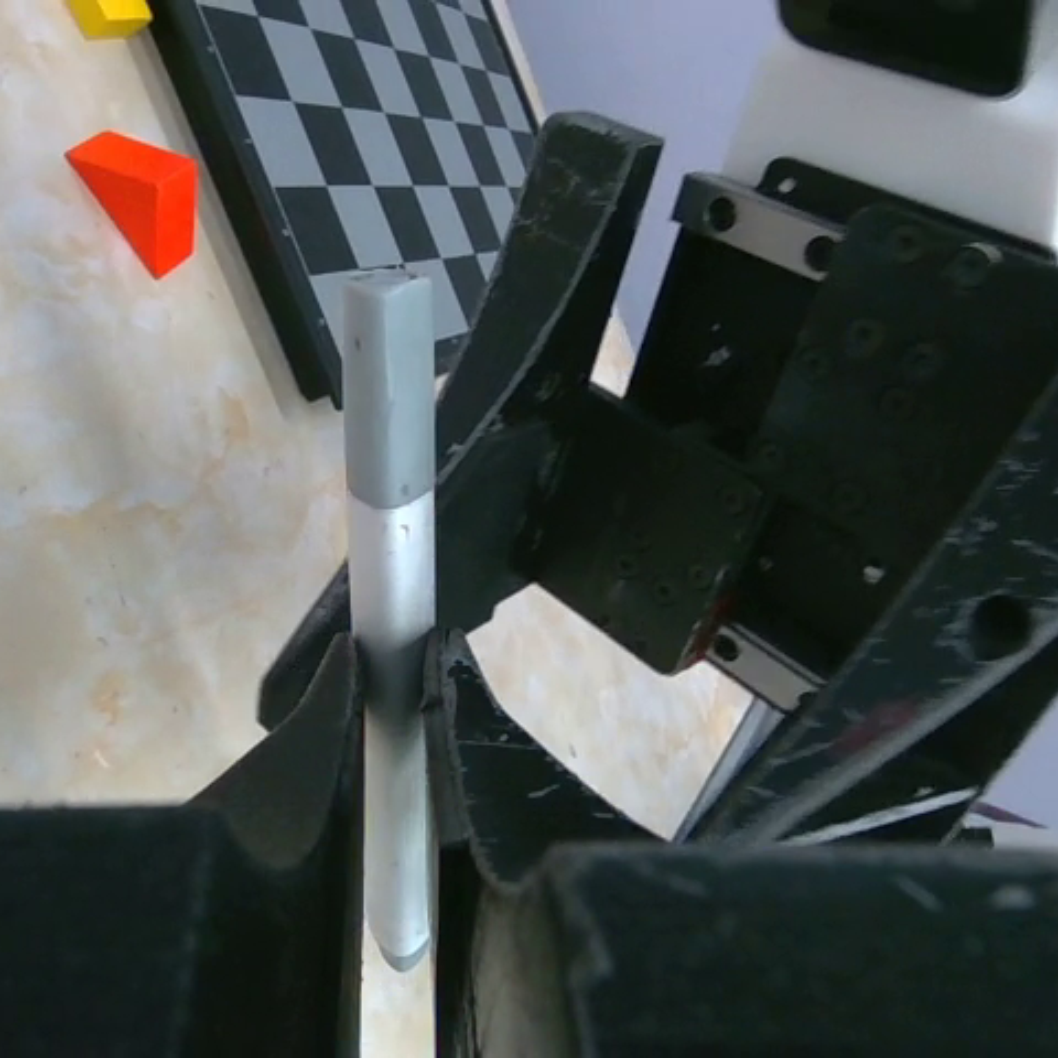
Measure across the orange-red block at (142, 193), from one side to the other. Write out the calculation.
Real span ~ 3.2 cm
Opposite edges: (110, 218), (187, 159)
Span in pixels = sqrt((187 - 110)**2 + (218 - 159)**2) = 97 px
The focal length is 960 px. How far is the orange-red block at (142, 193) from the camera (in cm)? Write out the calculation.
Distance = focal length * real span / span in pixels = 960 * 3.2 / 97 = 31.7 cm
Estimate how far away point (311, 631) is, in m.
0.16
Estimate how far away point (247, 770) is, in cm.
9.3
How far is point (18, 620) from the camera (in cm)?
24.9
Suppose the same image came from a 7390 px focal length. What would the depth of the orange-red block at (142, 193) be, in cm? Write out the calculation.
Distance = focal length * real span / span in pixels = 7390 * 3.2 / 97 = 243.8 cm
